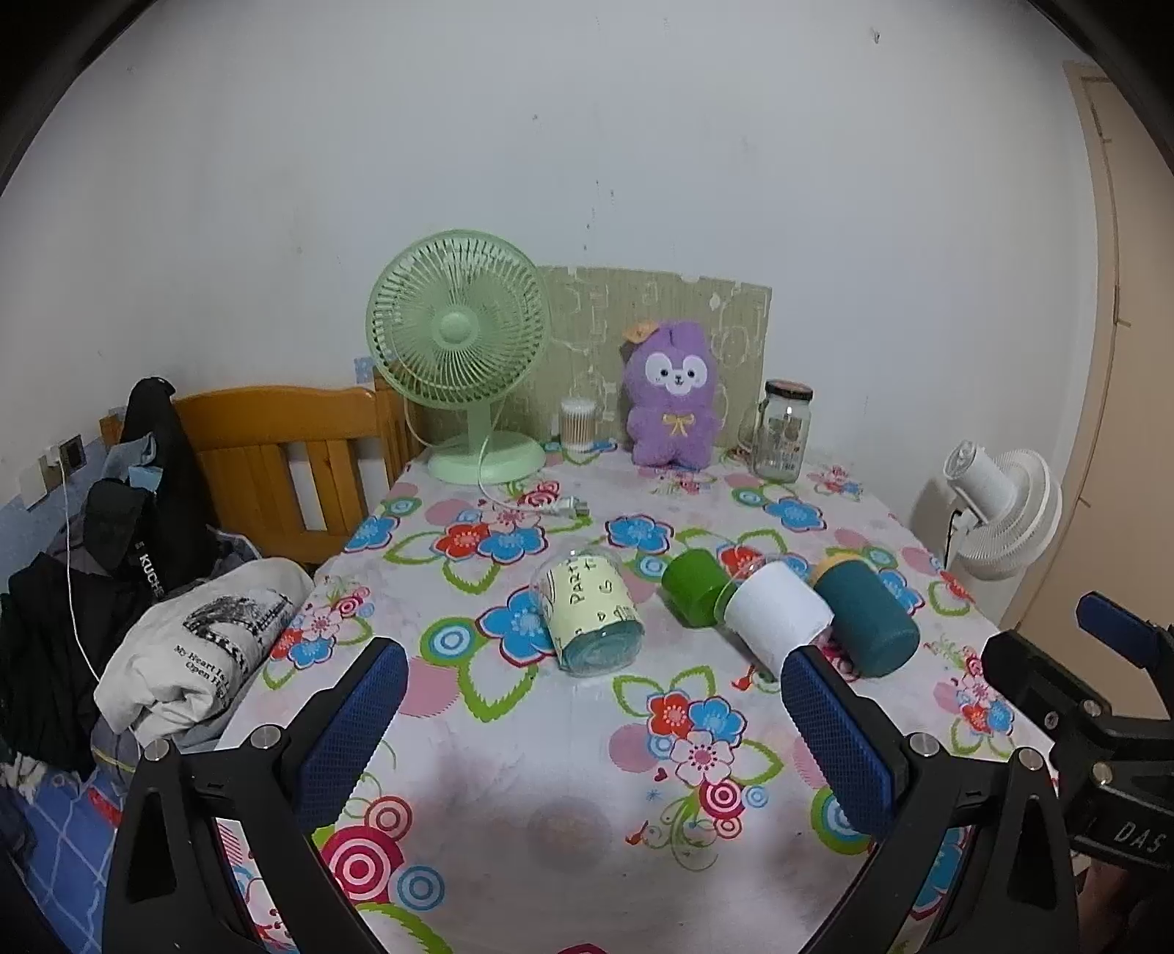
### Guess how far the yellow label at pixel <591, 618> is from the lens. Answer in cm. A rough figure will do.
The depth is 29 centimetres.

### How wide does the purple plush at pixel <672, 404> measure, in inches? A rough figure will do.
About 5 inches across.

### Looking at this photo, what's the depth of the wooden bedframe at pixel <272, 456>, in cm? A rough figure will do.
Looks like 70 centimetres.

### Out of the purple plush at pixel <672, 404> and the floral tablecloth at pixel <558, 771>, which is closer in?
Should be the floral tablecloth.

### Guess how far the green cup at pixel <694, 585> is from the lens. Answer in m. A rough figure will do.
Somewhere near 0.35 metres.

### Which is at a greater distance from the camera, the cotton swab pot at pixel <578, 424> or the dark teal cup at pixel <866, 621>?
the cotton swab pot

